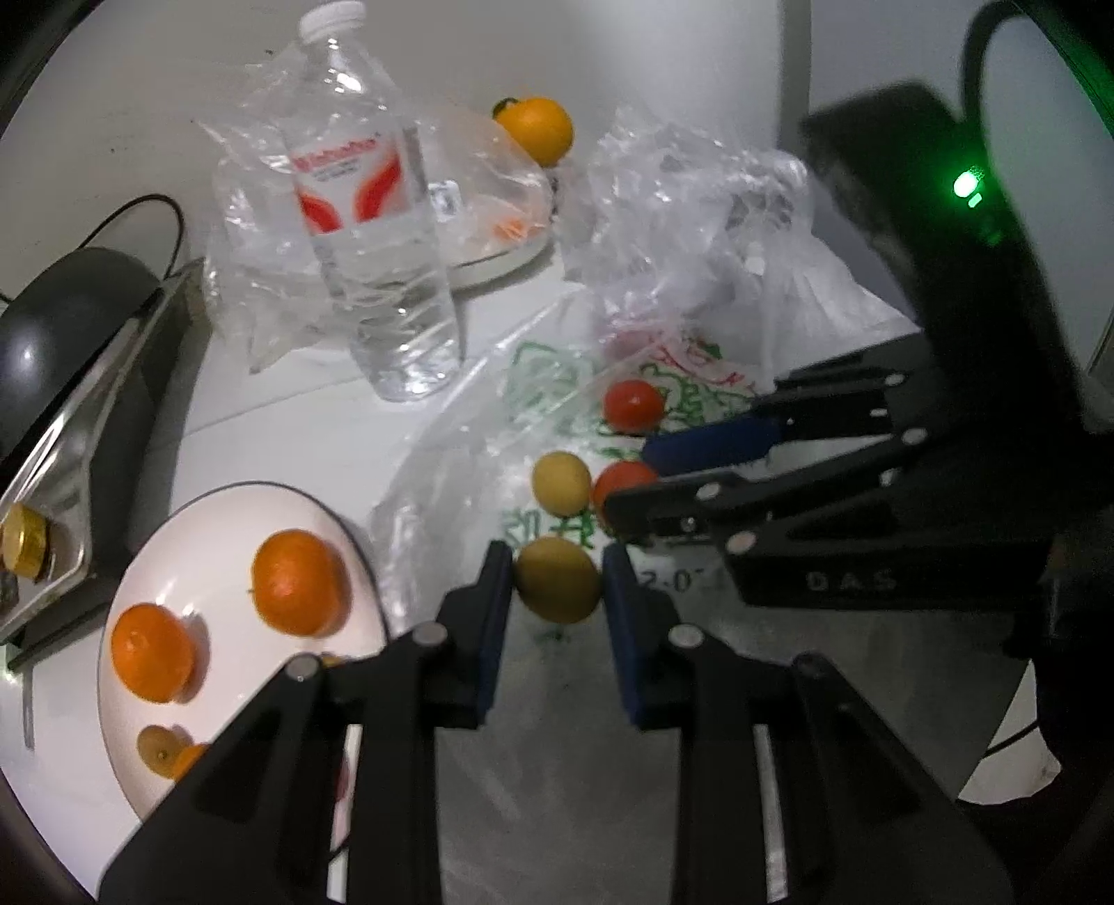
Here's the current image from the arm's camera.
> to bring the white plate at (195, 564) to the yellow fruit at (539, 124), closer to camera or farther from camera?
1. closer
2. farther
2
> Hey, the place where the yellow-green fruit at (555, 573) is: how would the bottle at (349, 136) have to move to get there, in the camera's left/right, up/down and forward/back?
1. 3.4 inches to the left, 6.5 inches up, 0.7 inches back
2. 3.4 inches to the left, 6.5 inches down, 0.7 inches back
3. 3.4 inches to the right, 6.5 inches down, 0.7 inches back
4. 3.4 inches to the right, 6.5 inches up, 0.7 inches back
3
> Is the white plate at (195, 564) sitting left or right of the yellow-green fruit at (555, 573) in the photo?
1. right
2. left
2
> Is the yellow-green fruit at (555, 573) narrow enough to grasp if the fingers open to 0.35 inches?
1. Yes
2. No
2
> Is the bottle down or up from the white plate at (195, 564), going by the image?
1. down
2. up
2
